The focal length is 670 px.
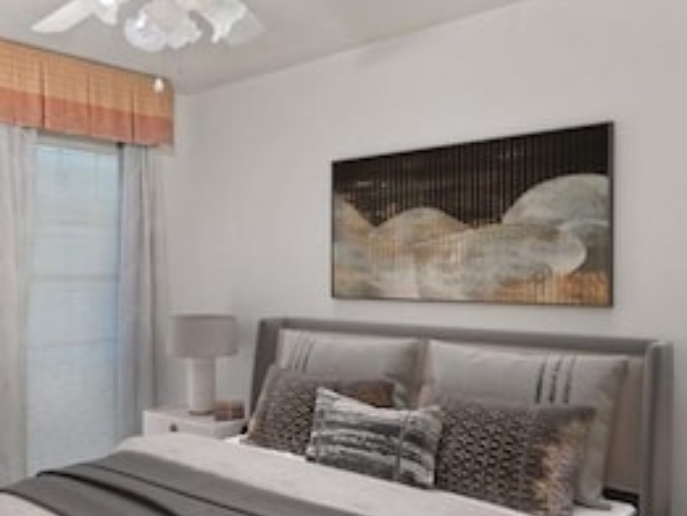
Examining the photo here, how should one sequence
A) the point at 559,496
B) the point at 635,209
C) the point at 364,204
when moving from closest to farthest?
the point at 559,496 < the point at 635,209 < the point at 364,204

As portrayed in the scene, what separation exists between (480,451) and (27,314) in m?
2.35

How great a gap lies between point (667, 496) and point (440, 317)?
111 centimetres

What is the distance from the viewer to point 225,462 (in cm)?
256

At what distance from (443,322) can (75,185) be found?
2179mm

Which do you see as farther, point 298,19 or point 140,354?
point 140,354

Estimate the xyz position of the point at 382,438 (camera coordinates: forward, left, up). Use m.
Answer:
(2.70, -0.12, -0.69)

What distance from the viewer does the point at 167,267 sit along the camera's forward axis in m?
4.24

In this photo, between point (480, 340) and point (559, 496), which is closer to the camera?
point (559, 496)

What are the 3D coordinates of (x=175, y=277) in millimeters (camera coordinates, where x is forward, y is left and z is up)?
(4409, 1150, -133)

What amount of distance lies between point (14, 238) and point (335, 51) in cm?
203

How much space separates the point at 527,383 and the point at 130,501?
1.67 m

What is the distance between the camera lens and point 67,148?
3.70 m

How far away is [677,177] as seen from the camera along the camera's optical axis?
121 inches

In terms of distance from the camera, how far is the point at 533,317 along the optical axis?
3350 millimetres

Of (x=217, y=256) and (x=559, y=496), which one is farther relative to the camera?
(x=217, y=256)

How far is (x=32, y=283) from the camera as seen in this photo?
3.52m

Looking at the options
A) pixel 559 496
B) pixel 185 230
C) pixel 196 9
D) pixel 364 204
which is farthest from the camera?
pixel 185 230

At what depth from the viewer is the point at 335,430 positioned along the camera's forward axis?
109 inches

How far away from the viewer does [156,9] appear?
1880 mm

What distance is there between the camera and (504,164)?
3367 millimetres

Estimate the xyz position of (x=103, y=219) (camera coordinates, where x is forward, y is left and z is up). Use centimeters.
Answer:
(393, 148, 24)

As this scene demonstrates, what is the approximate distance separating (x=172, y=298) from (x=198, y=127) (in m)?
1.17
